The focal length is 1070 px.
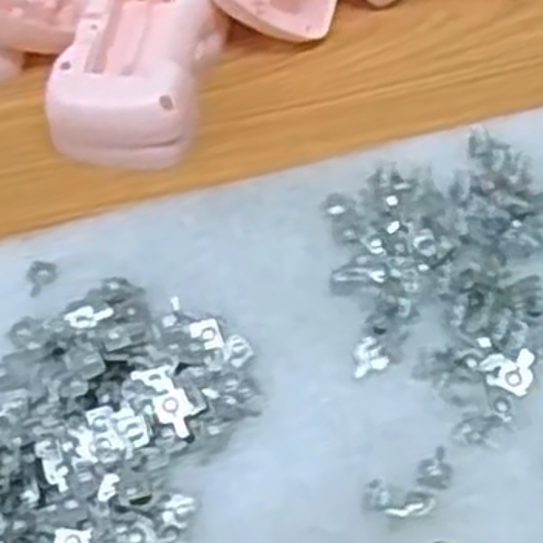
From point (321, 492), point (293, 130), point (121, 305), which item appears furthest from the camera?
point (293, 130)

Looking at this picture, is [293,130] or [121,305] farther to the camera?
[293,130]

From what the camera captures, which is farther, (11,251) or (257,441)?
(11,251)

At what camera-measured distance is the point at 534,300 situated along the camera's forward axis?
0.349 m

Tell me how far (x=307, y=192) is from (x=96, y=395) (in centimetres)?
10.5

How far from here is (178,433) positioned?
0.335 metres

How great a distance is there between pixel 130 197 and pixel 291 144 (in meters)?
0.064

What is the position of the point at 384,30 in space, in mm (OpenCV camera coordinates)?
(47, -99, 442)

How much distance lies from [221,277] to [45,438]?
0.080 metres

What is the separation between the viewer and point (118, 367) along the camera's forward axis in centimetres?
34.8

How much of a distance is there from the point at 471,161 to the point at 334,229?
2.19 inches

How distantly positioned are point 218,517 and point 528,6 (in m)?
0.249

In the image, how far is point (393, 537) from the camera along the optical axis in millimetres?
316

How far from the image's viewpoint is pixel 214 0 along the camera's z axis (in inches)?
16.46

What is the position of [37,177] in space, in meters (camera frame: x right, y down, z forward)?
(-0.088, -0.036, 0.413)

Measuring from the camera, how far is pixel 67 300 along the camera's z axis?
37.4 centimetres

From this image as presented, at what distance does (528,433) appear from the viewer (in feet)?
1.071

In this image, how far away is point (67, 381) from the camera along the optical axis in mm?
347

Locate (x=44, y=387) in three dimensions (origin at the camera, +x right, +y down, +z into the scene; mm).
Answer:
(-73, 38, 349)

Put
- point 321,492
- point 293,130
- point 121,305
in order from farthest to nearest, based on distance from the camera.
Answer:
point 293,130, point 121,305, point 321,492

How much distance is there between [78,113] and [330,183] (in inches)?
3.70

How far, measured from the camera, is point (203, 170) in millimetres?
402

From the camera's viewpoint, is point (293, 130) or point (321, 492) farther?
point (293, 130)
